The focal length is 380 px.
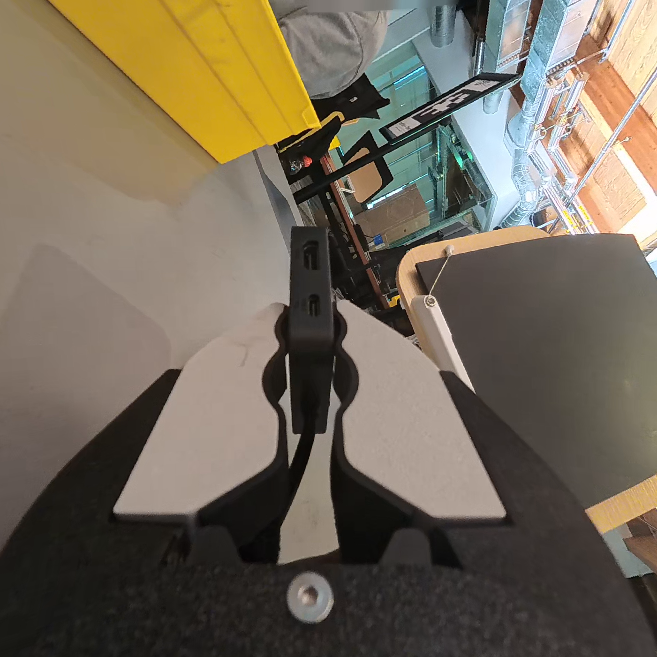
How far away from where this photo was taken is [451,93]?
1.08 meters

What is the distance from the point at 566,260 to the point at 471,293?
17.0cm

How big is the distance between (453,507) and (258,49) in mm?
303

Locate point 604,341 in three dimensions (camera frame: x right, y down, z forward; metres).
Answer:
(0.331, 0.016, 0.470)

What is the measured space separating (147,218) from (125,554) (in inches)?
7.58

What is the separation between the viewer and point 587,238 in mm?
537

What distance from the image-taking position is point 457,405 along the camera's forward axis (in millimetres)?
85

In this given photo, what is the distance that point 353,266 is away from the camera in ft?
8.97

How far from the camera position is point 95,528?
0.191ft

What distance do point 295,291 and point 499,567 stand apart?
8.3 centimetres

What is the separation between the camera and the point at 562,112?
4.14 metres

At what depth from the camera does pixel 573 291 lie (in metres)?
0.48

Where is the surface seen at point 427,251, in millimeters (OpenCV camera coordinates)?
(114, -90, 449)

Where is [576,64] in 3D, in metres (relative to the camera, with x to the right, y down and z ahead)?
(2.361, -2.532, 3.772)

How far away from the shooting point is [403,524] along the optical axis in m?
0.07

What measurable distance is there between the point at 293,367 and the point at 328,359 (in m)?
0.01

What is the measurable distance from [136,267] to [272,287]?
0.636ft

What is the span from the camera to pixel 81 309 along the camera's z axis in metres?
0.14
